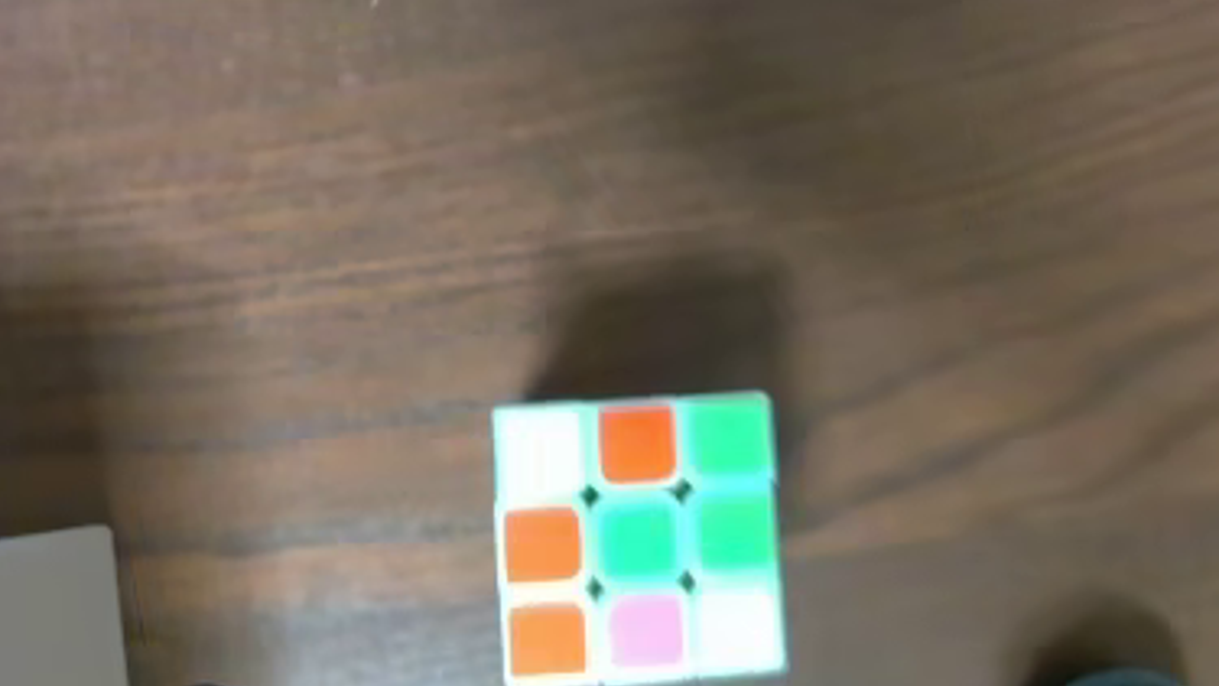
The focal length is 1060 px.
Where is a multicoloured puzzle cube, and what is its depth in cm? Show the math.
Location: (635, 479)
Edge pixels: (497, 549), (779, 534)
Size in the image = √((779 − 497)² + (549 − 534)²) = 282 px
Physical size ≈ 5.6 cm
Depth = focal length × physical size ÷ size in the image = 1060 × 5.6 ÷ 282 = 21.0 cm
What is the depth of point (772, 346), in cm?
27.3
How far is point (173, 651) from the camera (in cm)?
25.5
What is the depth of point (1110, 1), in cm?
28.8
